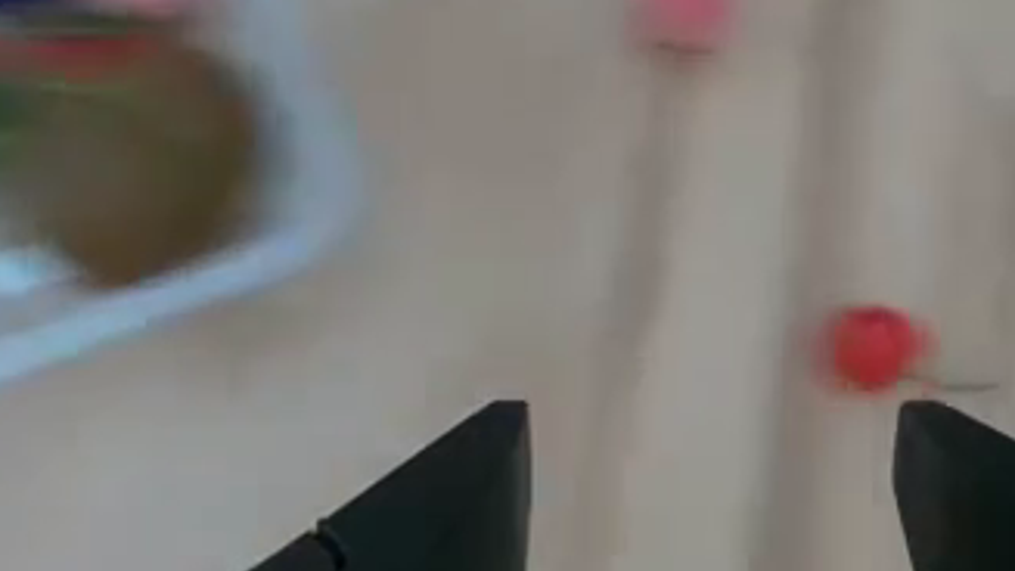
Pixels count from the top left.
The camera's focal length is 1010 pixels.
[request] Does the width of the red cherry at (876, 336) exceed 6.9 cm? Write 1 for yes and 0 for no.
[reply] 0
